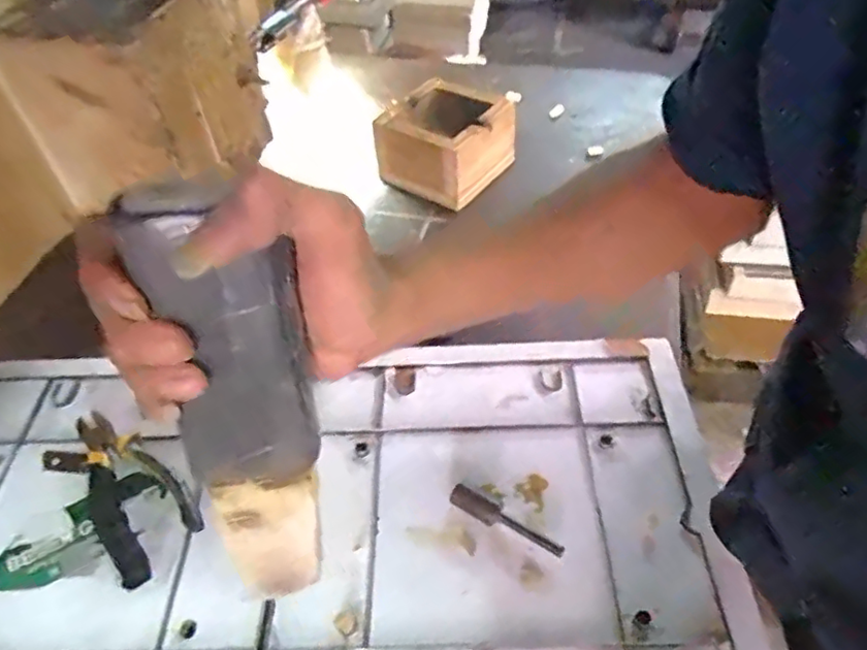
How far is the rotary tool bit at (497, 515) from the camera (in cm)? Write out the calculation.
Opposite edges: (452, 490), (561, 556)
True size across the line of sight ≈ 8.8 cm
Apparent size = √((561 - 452)² + (556 - 490)²) = 127 px
Focal length ≈ 630 px
Depth = focal length · true size / apparent size = 630 · 8.8 / 127 = 43.7 cm
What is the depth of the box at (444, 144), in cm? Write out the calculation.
Opposite edges: (374, 144), (515, 144)
True size across the line of sight ≈ 16.4 cm
Apparent size = 515 - 374 = 141 px
Depth = focal length · true size / apparent size = 630 · 16.4 / 141 = 73.3 cm
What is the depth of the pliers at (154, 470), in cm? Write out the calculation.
Opposite edges: (76, 425), (150, 576)
True size across the line of sight ≈ 12.7 cm
Apparent size = √((150 - 76)² + (576 - 425)²) = 168 px
Depth = focal length · true size / apparent size = 630 · 12.7 / 168 = 47.6 cm
